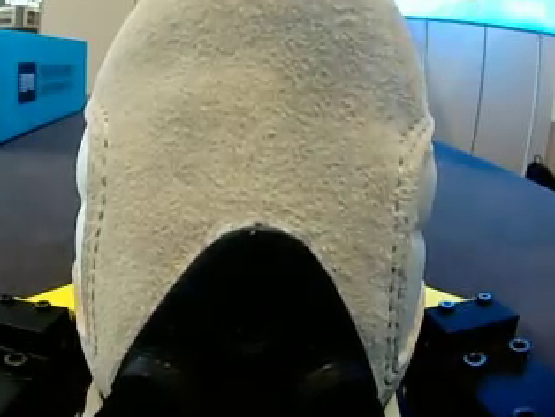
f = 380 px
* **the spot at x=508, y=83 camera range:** 2.13 meters.
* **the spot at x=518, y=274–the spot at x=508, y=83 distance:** 2.57 meters.
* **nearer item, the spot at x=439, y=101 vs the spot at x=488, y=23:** The spot at x=488, y=23.
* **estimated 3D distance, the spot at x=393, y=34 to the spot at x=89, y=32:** 2.73 meters.
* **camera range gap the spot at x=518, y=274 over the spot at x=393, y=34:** 0.13 meters.
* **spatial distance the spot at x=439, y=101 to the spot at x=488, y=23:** 0.75 meters.
